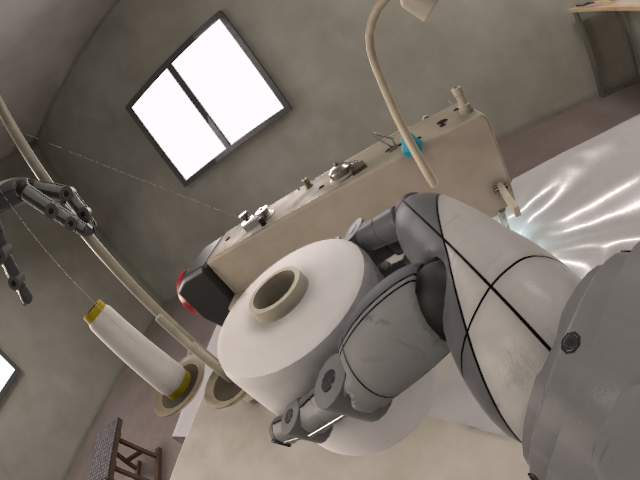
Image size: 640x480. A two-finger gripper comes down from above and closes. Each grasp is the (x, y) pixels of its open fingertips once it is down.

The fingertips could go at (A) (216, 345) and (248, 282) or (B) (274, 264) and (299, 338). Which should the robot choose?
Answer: B

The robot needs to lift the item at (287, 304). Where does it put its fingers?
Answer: [[241, 331], [319, 261]]

